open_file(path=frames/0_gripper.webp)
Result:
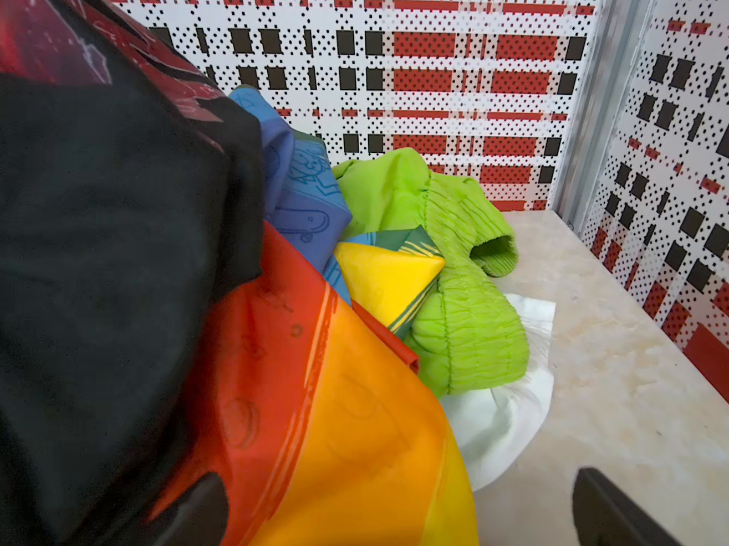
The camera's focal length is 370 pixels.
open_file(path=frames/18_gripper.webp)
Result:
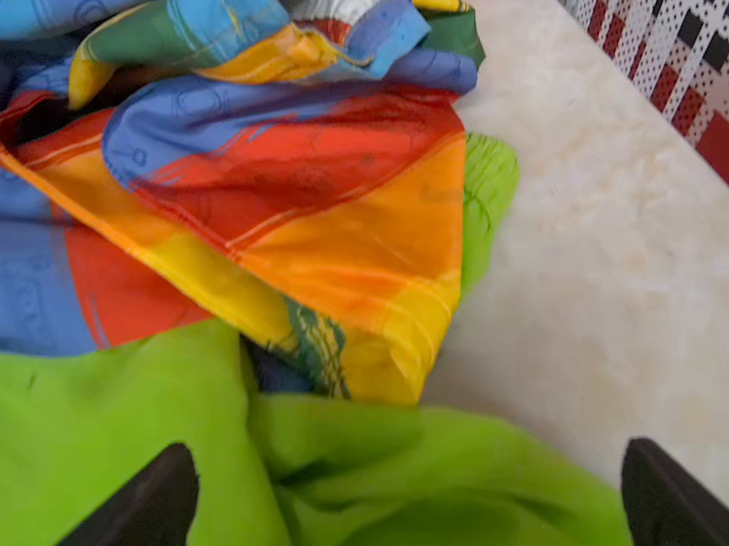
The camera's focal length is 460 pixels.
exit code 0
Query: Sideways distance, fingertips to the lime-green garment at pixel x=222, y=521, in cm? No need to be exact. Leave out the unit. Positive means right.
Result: -5
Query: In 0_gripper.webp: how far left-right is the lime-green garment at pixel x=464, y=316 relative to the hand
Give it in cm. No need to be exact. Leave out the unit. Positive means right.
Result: 4
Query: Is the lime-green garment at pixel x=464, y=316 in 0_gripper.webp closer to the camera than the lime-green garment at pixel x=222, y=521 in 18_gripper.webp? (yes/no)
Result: no
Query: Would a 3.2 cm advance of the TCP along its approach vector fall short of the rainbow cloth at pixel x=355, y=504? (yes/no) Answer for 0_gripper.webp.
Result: no
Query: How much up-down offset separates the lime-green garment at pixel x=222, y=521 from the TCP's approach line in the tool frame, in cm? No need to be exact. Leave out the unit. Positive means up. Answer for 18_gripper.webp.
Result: -4
